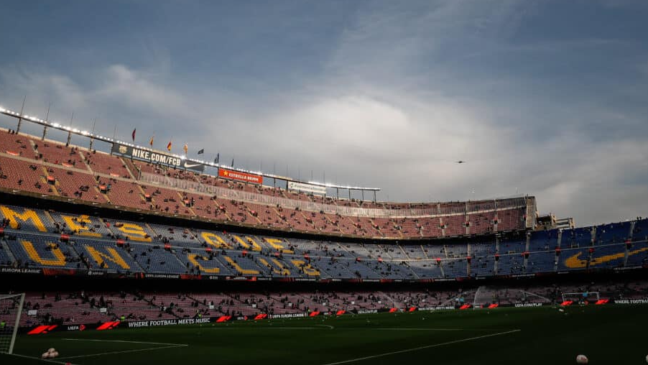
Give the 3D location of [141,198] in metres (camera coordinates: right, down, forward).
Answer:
(-27.15, 2.42, 62.06)

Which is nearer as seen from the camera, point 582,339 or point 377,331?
point 582,339

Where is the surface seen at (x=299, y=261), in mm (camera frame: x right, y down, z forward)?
(-4058, 13058, 68069)

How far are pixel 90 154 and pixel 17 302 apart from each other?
102 ft

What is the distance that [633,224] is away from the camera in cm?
6962

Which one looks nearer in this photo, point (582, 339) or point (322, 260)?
point (582, 339)

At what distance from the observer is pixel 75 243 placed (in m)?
48.5

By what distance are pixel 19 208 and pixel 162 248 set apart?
1707cm

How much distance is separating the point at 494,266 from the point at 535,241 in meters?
10.7

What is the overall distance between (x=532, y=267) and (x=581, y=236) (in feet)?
38.0

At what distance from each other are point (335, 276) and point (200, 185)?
29032mm

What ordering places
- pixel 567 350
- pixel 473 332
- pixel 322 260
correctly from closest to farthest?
pixel 567 350 < pixel 473 332 < pixel 322 260

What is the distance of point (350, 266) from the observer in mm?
72500

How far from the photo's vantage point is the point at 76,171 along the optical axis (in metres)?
59.6

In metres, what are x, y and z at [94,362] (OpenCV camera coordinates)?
(-8.98, 7.04, 16.39)

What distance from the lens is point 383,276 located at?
2878 inches

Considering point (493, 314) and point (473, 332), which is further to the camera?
point (493, 314)

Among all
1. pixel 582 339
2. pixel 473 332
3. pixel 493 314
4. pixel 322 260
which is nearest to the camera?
pixel 582 339

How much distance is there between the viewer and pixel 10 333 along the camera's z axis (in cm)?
3396

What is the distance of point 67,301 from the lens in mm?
42913

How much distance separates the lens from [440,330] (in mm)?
25169

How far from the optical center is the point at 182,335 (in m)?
29.1

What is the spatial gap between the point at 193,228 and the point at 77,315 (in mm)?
26320
